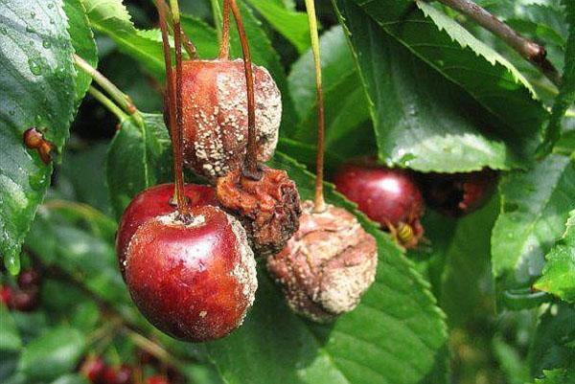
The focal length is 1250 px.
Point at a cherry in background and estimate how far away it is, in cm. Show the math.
Location: (153, 209)
Endpoints: (116, 237), (207, 186)
Size in the image = sqrt((207 - 116)^2 + (237 - 186)^2) = 104 px
Real size ≈ 1.8 cm
Distance from the camera = focal length * real size / size in the image = 1250 * 1.8 / 104 = 21.6 cm
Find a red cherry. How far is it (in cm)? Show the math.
Location: (192, 273)
Endpoints: (150, 219), (234, 328)
Size in the image = sqrt((234 - 150)^2 + (328 - 219)^2) = 138 px
Real size ≈ 2.2 cm
Distance from the camera = focal length * real size / size in the image = 1250 * 2.2 / 138 = 19.9 cm
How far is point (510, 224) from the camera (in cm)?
26.4
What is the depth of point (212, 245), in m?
0.199
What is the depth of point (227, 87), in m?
0.211
